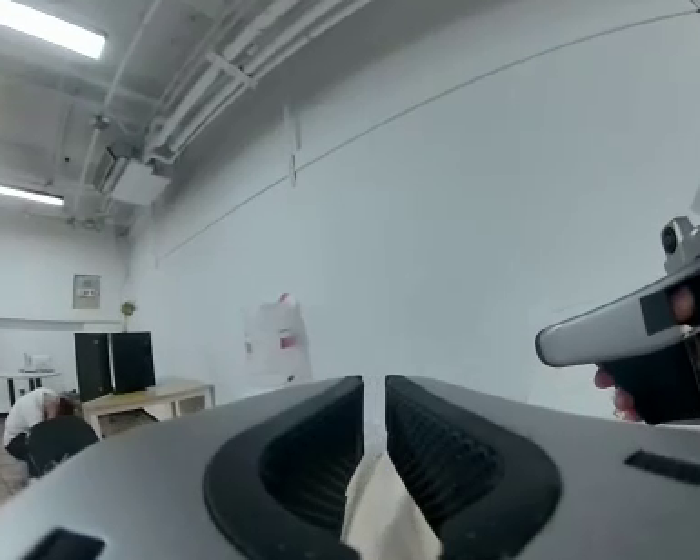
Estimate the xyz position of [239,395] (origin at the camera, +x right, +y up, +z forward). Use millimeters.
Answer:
(-838, -882, 1987)

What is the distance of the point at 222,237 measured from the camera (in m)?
2.182

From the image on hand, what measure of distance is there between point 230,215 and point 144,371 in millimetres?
1493

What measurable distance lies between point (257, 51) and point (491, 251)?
1.820 m

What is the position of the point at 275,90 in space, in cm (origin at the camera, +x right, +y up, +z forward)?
(-64.6, 154.8, 192.9)

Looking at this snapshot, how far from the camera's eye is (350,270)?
1426 millimetres

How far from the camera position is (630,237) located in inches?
27.96

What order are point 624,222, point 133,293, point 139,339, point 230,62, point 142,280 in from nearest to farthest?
point 624,222 → point 230,62 → point 139,339 → point 142,280 → point 133,293

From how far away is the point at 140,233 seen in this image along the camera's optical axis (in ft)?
12.133

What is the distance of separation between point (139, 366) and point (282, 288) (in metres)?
1.502

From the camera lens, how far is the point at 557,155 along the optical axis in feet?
2.797

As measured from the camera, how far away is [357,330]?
139.2cm

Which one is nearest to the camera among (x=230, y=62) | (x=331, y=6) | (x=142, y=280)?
(x=331, y=6)

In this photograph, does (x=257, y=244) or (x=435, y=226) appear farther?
(x=257, y=244)

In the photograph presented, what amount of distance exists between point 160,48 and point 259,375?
9.316ft

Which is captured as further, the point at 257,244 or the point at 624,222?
the point at 257,244

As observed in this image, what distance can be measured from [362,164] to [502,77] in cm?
83.7

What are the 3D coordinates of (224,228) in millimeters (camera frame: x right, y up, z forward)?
(-1048, 412, 2174)

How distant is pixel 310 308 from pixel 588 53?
1.923 meters

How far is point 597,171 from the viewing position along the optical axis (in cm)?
76.6

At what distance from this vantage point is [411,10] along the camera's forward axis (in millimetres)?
1225

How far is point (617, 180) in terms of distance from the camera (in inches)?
28.43

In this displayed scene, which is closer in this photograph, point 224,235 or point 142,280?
point 224,235
